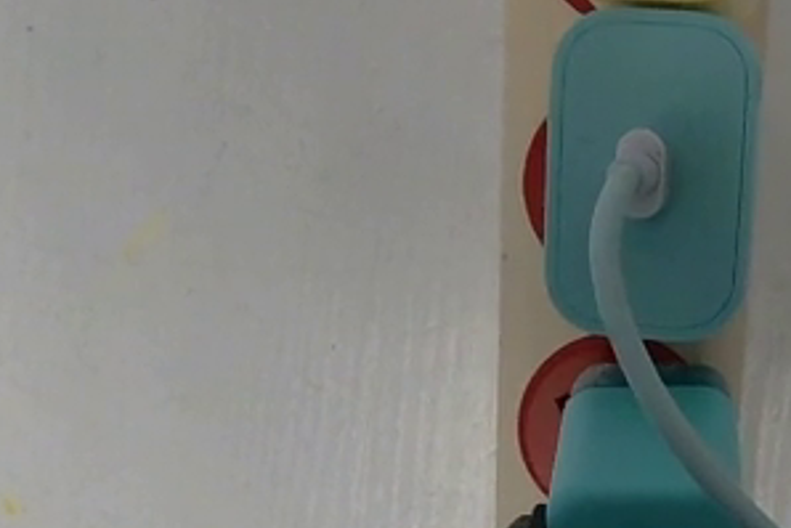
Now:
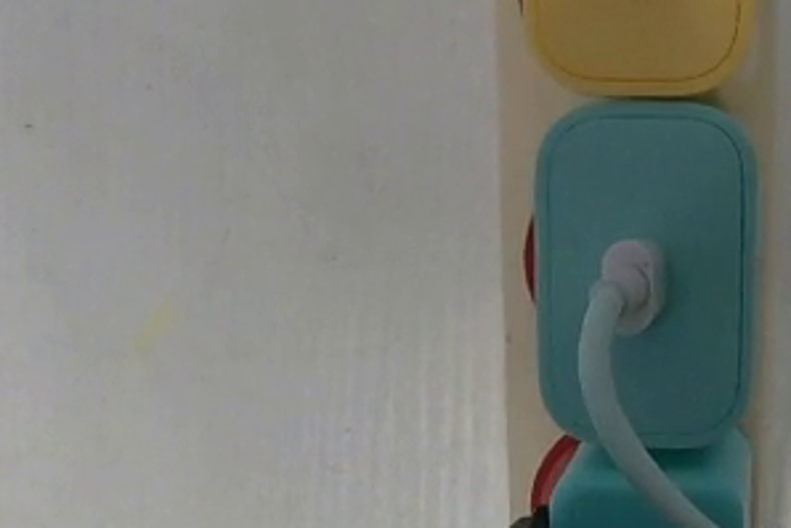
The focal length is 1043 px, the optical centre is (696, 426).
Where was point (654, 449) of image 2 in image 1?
[652, 343]
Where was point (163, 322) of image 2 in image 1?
[154, 232]
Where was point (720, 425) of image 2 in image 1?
[714, 322]
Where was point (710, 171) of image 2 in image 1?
[714, 73]
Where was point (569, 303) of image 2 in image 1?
[574, 193]
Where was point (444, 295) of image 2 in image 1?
[436, 219]
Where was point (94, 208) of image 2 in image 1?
[91, 114]
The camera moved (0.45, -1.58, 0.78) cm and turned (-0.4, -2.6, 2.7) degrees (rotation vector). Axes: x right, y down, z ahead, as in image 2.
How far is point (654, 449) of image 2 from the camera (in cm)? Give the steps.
In image 1: (652, 343)
Lens distortion: small
With the camera's turn undone = (652, 343) rotated by (0.4, 2.6, -2.7) degrees = (695, 337)
Disparity in y = 337 - 449 = -112 px
Pixels from centre = 337 - 426 = -89 px
Depth = (focal length * move down - pixels from centre * move ahead) / disparity = (1043 * (-1.58) - (-89) * 0.78) / (-112) = (-1647.94 - (-69.42)) / (-112) = -1578.52 / (-112) = 14.1 cm
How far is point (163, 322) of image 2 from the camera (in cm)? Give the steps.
In image 1: (154, 232)
Lens distortion: small
With the camera's turn undone = (154, 232) rotated by (0.4, 2.6, -2.7) degrees = (204, 253)
Disparity in y = 253 - 322 = -69 px
Pixels from centre = 253 - 426 = -173 px
Depth = (focal length * move down - pixels from centre * move ahead) / disparity = (1043 * (-1.58) - (-173) * 0.78) / (-69) = (-1647.94 - (-134.94)) / (-69) = -1513 / (-69) = 21.9 cm
